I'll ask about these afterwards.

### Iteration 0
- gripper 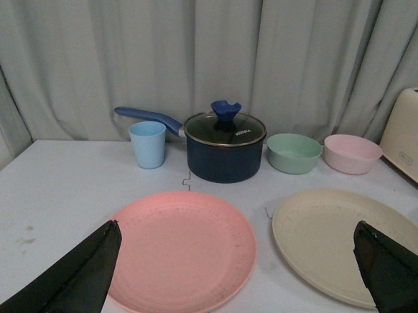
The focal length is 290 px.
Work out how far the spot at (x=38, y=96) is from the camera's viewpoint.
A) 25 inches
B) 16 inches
A) 25 inches
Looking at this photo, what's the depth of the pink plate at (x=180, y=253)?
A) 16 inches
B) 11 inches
A) 16 inches
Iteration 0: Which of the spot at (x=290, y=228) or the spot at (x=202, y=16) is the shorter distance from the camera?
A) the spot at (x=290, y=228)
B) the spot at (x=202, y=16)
A) the spot at (x=290, y=228)
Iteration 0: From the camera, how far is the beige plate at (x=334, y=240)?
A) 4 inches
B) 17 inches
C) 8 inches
B) 17 inches

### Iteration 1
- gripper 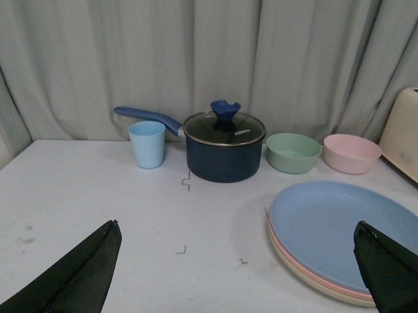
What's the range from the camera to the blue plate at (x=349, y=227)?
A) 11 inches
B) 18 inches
B) 18 inches
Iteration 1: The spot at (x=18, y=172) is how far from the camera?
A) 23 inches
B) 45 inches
A) 23 inches
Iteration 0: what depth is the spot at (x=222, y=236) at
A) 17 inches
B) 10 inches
A) 17 inches
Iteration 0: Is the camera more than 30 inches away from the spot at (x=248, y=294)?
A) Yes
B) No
B) No
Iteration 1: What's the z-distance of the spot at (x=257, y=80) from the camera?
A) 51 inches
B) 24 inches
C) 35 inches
B) 24 inches
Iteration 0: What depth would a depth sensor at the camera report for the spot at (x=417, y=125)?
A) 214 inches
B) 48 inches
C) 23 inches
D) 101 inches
C) 23 inches
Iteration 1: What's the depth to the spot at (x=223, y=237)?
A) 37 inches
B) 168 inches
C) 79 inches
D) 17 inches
D) 17 inches
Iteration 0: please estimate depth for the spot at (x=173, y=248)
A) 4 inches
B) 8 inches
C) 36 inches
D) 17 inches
D) 17 inches
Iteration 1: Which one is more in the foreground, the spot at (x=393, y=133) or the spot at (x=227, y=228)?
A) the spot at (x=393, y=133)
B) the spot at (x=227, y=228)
B) the spot at (x=227, y=228)
